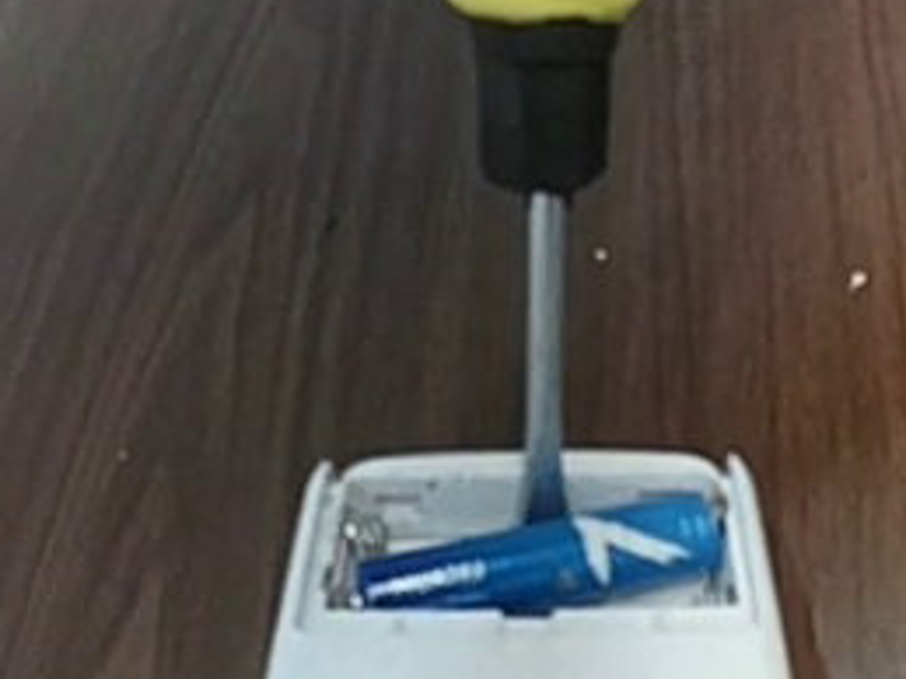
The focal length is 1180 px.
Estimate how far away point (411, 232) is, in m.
0.208
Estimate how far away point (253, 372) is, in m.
0.205
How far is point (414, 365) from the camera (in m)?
0.190
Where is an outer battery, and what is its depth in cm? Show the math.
Pixel: (652, 544)
Edge pixels: (367, 606), (722, 529)
Size in pixels = √((722 - 367)² + (606 - 529)²) = 363 px
Real size ≈ 4.2 cm
Distance from the camera = focal length × real size / size in pixels = 1180 × 4.2 / 363 = 13.7 cm
